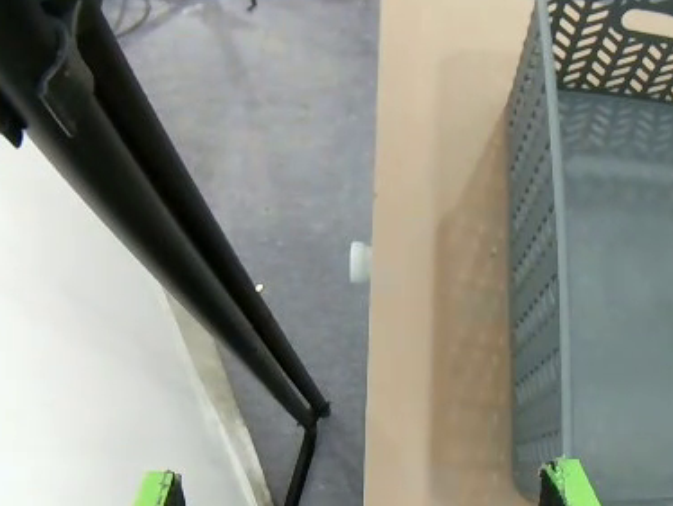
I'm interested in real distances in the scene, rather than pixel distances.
### How long would a straight line from the point at 290,108 to the point at 94,404 be? Answer in a sentence.
As the crow flies, the point at 290,108 to the point at 94,404 is 0.98 meters.

### depth from camera for the point at 209,47
Answer in a sentence.
Looking through the camera, the point at 209,47 is about 1.57 meters away.

### How far away from the viewer does the point at 220,364 sit? Answer in a sentence.
The point at 220,364 appears at a camera distance of 1.25 meters.

### In this photo, does the point at 191,63 lie less than 0.9 meters from the point the shot was taken from? Yes or no?
No.

### Estimate the distance between the camera and the point at 11,72. Answer in a sentence.
The point at 11,72 appears at a camera distance of 0.16 meters.

### Nearer to camera: the point at 294,474, or the point at 290,108? Answer in a sentence.
The nearer to the camera, of the point at 294,474 and the point at 290,108, is the point at 294,474.

### Can you tell how far the point at 94,404 is from the camera? Answer in a sentence.
The camera sees the point at 94,404 at a depth of 0.65 meters.

